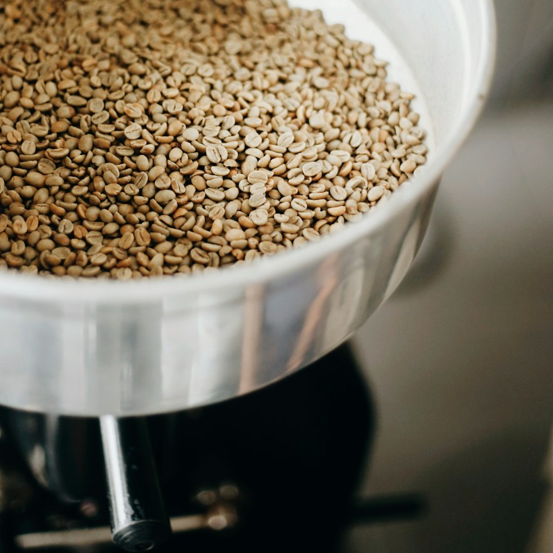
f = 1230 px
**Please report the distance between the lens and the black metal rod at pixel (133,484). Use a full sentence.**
Looking through the camera, the black metal rod at pixel (133,484) is about 59.5 centimeters away.

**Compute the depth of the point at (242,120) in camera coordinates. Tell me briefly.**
The scene depth at the point at (242,120) is 73.8 centimeters.

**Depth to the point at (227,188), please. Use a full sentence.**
The point at (227,188) appears at a camera distance of 70.9 centimeters.

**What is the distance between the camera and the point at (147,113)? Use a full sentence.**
The estimated depth of the point at (147,113) from the camera is 73.9 centimeters.

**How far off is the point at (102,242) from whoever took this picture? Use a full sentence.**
Seen from the camera, the point at (102,242) lies at a depth of 66.7 centimeters.

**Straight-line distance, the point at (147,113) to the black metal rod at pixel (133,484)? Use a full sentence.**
Between the point at (147,113) and the black metal rod at pixel (133,484), the distance is 24.2 centimeters.

